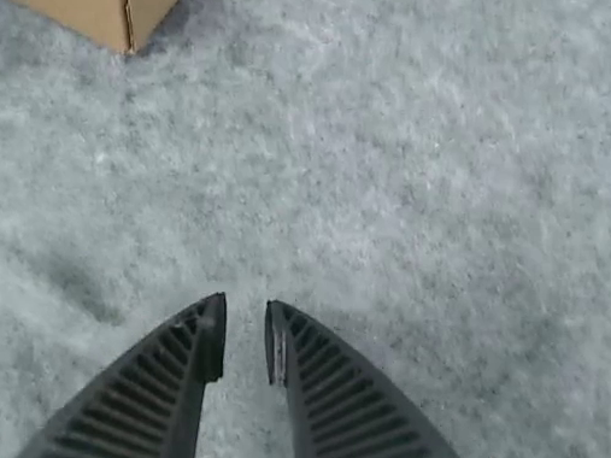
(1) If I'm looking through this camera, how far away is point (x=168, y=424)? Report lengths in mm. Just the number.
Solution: 93
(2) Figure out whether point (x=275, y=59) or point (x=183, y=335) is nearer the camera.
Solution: point (x=183, y=335)
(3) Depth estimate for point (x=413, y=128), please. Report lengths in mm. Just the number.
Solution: 213
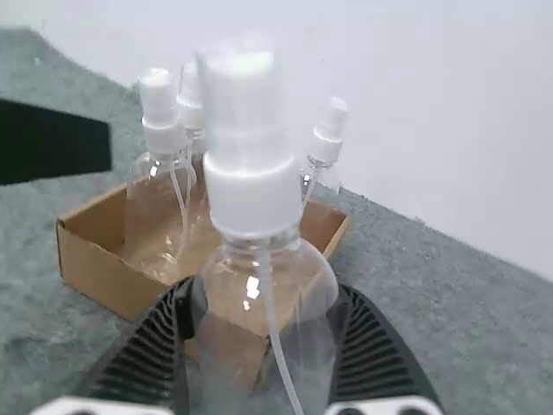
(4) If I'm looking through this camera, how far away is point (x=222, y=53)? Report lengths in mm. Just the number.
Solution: 77
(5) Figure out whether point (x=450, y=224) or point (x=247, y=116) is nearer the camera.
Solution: point (x=247, y=116)
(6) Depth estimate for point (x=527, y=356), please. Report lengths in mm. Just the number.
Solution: 315
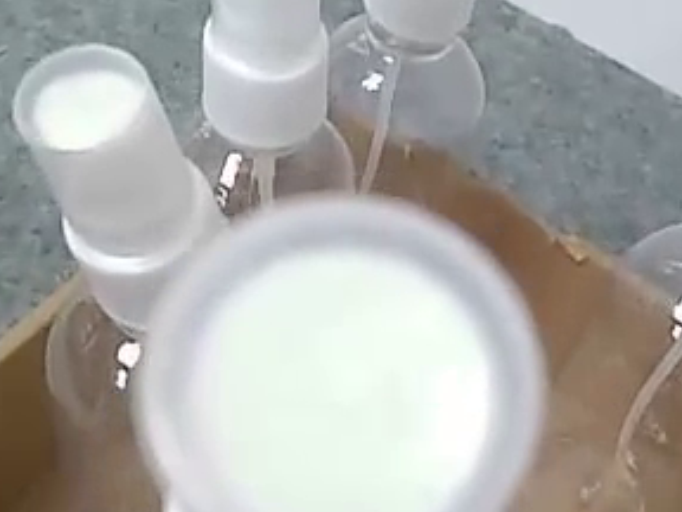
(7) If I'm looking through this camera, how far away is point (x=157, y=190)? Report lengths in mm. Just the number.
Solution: 147
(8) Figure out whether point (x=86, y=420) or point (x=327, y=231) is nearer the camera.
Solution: point (x=327, y=231)
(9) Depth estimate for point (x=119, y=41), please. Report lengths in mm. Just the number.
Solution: 376
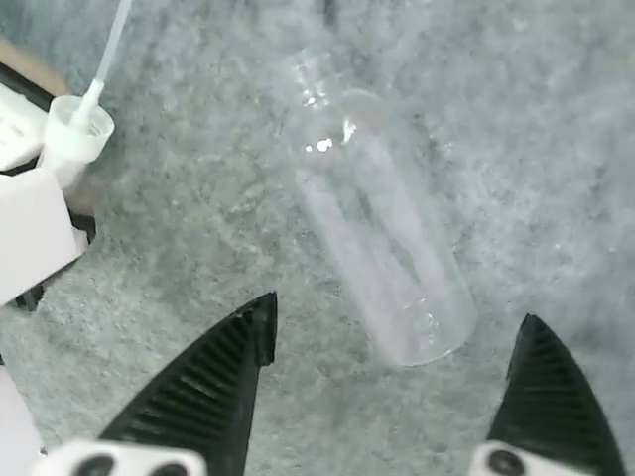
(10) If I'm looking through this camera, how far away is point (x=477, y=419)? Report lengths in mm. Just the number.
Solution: 218
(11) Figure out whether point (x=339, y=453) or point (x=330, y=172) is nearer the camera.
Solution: point (x=330, y=172)
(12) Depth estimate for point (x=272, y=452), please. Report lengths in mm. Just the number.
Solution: 261
